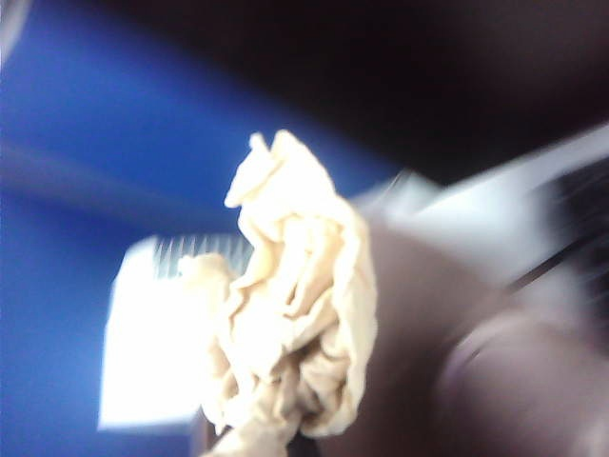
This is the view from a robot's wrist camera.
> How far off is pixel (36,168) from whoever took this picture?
0.457 meters
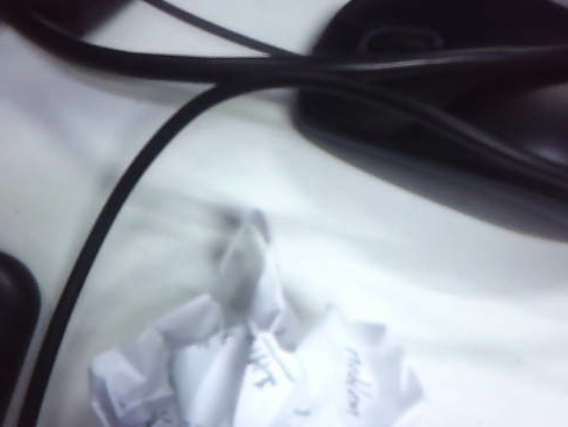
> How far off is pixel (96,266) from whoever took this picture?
0.135 meters
